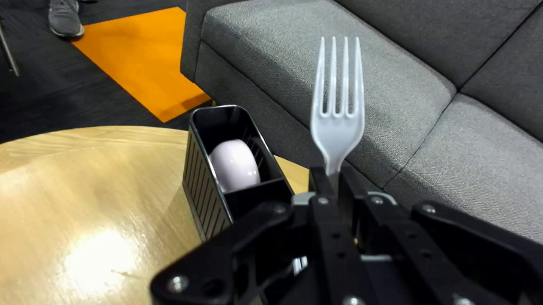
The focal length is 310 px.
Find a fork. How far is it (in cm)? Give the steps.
Position in the image: (336, 123)
Edges: (311, 115), (364, 115)
Size in the image = 364 - 311 = 53 px
Physical size ≈ 3.1 cm
Depth = focal length * physical size / size in the image = 310 * 3.1 / 53 = 18.1 cm
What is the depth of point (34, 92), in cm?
108.2
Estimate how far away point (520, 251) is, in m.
0.096
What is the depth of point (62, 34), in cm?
125.6
